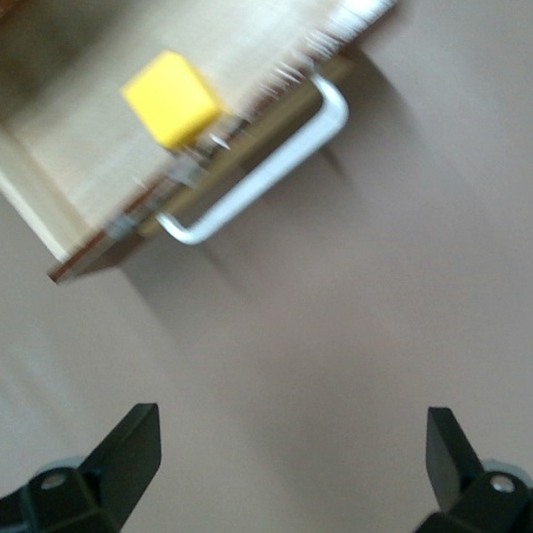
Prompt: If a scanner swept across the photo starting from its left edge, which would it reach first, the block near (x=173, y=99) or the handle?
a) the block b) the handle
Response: a) the block

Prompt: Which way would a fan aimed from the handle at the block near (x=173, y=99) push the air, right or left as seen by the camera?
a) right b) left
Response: b) left

